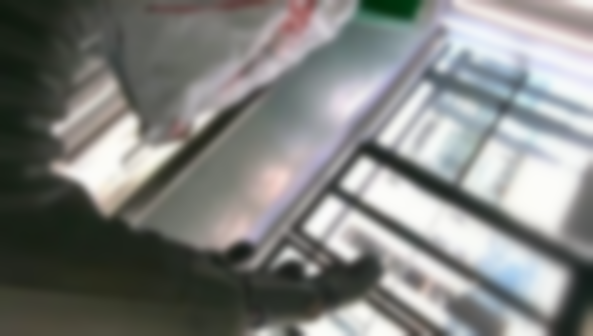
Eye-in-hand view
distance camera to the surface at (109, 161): 0.27 meters
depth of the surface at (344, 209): 1.96 meters
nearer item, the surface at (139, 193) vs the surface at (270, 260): the surface at (139, 193)
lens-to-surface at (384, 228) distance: 1.88 meters
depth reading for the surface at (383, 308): 1.73 meters
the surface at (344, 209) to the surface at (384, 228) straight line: 0.25 meters
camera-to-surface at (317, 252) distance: 1.88 meters
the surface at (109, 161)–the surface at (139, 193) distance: 0.05 meters
